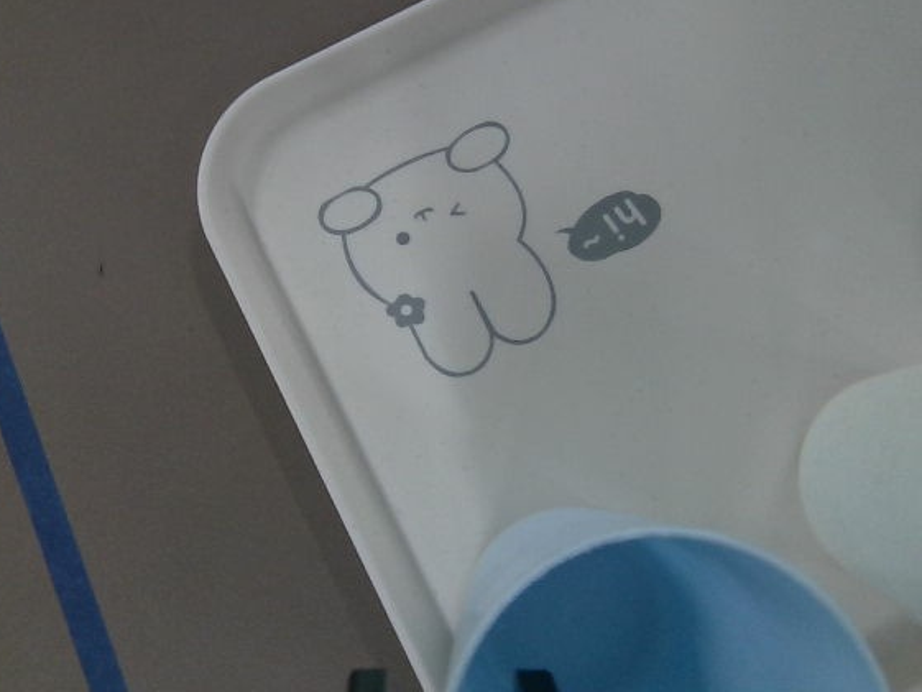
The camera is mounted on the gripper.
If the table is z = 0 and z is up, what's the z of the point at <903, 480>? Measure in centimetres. Around 3.3 cm.
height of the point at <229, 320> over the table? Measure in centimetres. Around 0.0 cm.
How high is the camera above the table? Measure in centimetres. Around 21.8 cm.
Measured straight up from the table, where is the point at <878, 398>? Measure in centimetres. Around 1.6 cm.
